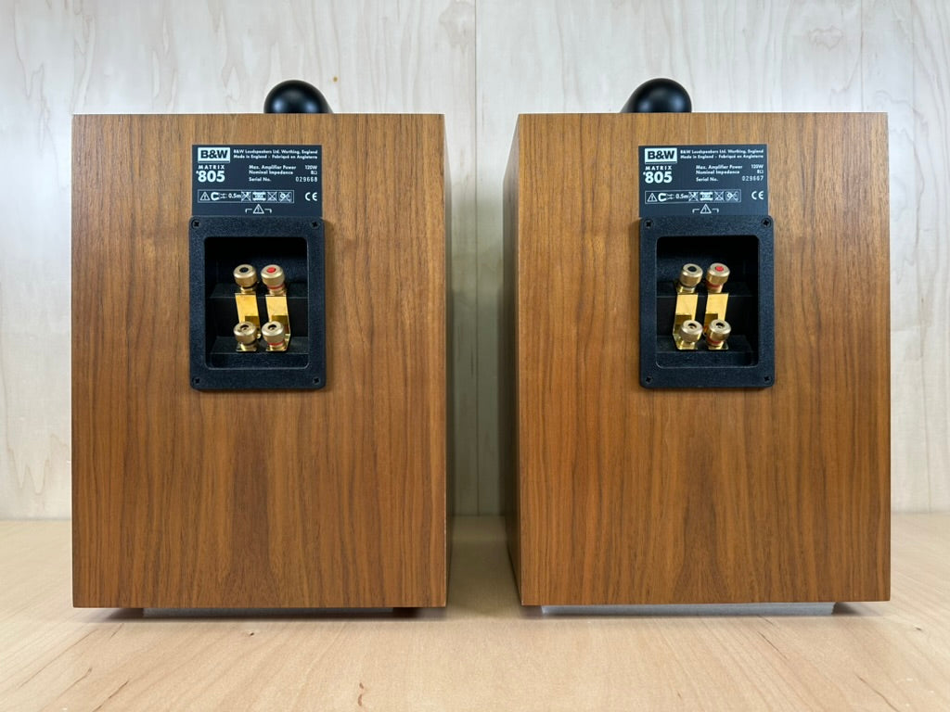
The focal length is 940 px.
Input: Does the wooden speaker cabinet seen at (259, 430) measure wider than 5 inches across?
Output: Yes.
Input: wondering how long the black silver specification label seen at (256, 181) is
Output: Approximately 3.7 inches.
Input: Determine the distance from the black silver specification label seen at (256, 181) to the wooden speaker cabinet seen at (259, 430).
Output: That's roughly 7.2 inches.
